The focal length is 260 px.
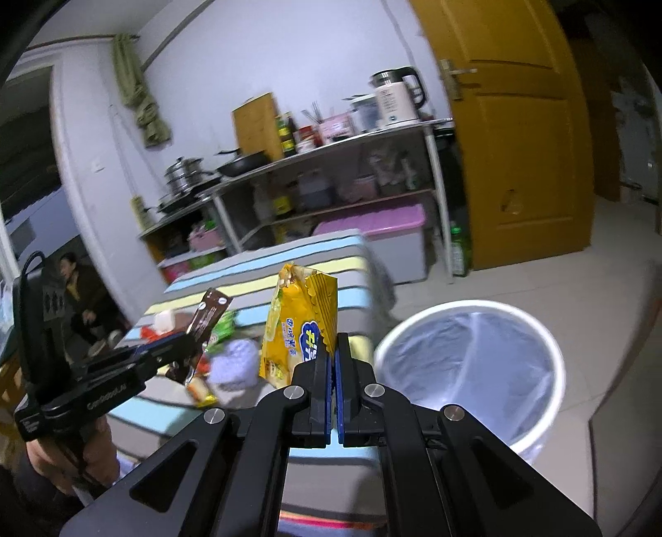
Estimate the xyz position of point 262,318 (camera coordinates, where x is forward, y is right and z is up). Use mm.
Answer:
(390, -105, -65)

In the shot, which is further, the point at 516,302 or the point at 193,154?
the point at 193,154

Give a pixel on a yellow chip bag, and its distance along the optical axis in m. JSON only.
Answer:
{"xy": [300, 326], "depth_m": 0.151}

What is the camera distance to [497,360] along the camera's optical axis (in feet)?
1.021

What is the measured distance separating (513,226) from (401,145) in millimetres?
699

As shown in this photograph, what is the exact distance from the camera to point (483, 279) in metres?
1.055

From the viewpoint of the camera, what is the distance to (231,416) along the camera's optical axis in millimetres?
70

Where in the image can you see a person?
(81, 289)

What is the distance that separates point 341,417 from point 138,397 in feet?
1.329

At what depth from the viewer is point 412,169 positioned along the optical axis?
1.145 meters

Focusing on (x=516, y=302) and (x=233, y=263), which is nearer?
(x=233, y=263)

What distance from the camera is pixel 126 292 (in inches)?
49.09

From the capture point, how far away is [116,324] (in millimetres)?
1518

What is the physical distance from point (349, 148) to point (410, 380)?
1.296m

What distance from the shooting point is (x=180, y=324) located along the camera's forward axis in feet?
1.210

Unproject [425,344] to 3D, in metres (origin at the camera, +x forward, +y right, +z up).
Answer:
(0.363, 0.147, -0.103)

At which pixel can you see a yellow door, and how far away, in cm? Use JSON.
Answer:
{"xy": [517, 136], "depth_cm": 74.2}

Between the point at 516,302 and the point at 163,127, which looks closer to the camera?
the point at 516,302

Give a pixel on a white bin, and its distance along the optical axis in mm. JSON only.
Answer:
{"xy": [472, 368], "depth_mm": 350}

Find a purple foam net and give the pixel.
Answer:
(234, 362)

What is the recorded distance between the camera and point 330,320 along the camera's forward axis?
123 millimetres

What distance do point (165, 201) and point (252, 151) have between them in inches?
25.43
